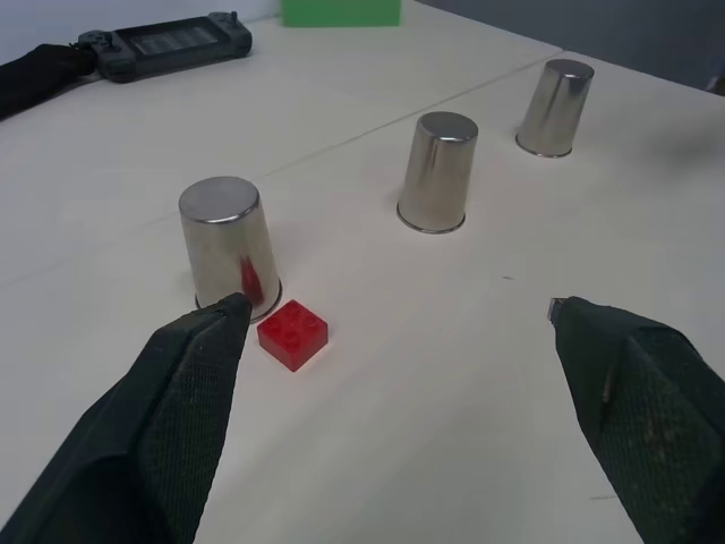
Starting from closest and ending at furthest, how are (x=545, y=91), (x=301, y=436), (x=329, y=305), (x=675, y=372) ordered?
1. (x=675, y=372)
2. (x=301, y=436)
3. (x=329, y=305)
4. (x=545, y=91)

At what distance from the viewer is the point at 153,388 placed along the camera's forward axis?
0.211 feet

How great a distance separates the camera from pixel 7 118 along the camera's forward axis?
0.428 m

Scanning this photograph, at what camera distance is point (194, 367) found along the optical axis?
7.2cm

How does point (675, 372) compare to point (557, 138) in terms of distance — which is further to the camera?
point (557, 138)

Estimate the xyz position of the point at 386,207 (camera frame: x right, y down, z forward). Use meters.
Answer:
(0.019, -0.054, 0.359)

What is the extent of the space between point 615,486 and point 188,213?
0.225m

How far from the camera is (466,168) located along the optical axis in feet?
1.080

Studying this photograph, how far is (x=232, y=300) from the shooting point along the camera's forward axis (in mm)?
97

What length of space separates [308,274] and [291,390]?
0.287 feet

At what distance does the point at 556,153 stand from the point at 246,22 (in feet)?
1.733

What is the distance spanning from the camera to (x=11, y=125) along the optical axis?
41.7 cm

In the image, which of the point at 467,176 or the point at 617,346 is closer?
the point at 617,346

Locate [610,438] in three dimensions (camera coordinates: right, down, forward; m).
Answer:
(0.043, 0.028, 0.077)

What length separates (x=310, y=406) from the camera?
23.0cm

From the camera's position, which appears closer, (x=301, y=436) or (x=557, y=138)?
(x=301, y=436)

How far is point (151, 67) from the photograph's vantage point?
1.723 ft

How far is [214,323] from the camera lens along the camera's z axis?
0.269ft

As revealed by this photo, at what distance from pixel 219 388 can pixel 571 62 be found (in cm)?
44.9

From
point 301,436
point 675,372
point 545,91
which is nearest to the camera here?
point 675,372

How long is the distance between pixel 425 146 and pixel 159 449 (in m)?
0.291

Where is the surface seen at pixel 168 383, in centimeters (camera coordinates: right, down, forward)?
(-2.9, 1.6, 6.6)

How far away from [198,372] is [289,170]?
336 mm
